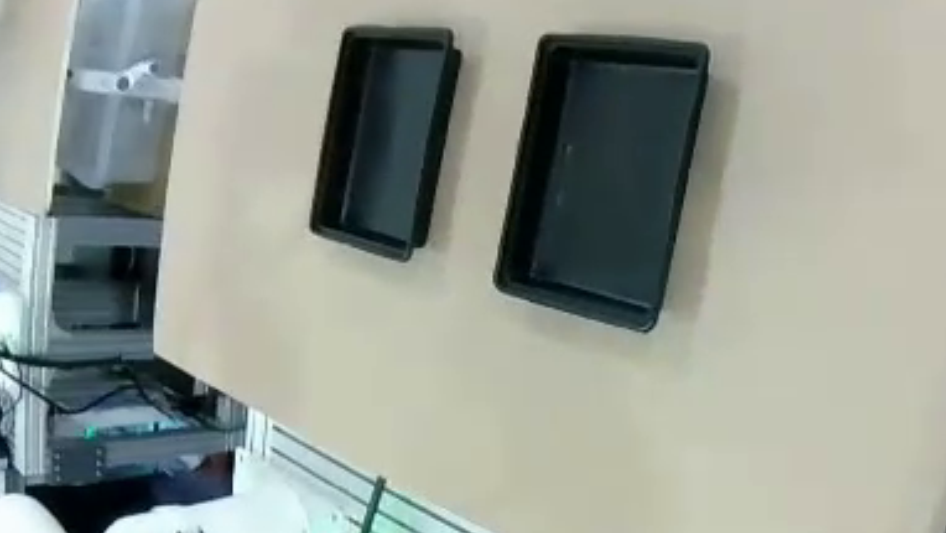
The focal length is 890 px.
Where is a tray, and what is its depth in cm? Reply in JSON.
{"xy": [612, 102], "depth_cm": 61.0}
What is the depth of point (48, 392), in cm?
199.2
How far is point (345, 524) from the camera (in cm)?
102.6
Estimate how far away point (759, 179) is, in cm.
54.6
